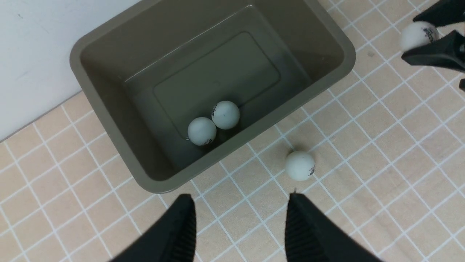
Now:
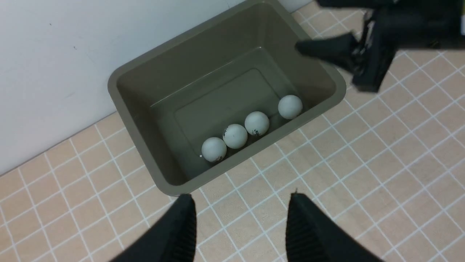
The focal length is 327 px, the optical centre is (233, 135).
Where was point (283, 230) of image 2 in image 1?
[282, 220]
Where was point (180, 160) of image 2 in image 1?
[164, 144]
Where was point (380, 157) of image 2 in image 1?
[389, 132]
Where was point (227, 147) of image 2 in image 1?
[217, 129]
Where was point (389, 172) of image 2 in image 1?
[400, 149]
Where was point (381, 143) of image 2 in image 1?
[391, 116]
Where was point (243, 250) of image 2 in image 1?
[239, 243]
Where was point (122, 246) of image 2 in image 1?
[104, 245]
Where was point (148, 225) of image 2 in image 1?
[132, 220]
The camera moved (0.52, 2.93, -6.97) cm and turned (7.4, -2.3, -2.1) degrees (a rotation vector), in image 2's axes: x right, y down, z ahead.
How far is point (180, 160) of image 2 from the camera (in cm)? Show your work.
In image 1: (164, 144)
Lens distortion: small
Corrected for the turn = (164, 144) rotated by (-7.4, 2.3, 2.1) degrees = (176, 184)
Parallax in y = 184 - 160 = 24 px
Pixels from centre = 184 - 135 = 49 px
Depth = (focal length × move down - pixels from centre × move ahead) / parallax = (327 × 2.93 - 49 × (-6.97)) / 24 = (958.11 - (-341.53)) / 24 = 1299.64 / 24 = 54.2 cm
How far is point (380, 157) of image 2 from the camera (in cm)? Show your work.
In image 1: (389, 132)
Lens distortion: small
Corrected for the turn = (389, 132) rotated by (-7.4, 2.3, 2.1) degrees = (406, 181)
Parallax in x = 406 - 380 = 26 px
Pixels from centre = 406 - 233 = 173 px
Depth = (focal length × move right - pixels from centre × move ahead) / parallax = (327 × 0.52 - 173 × (-6.97)) / 26 = (170.04 - (-1205.81)) / 26 = 1375.85 / 26 = 52.9 cm
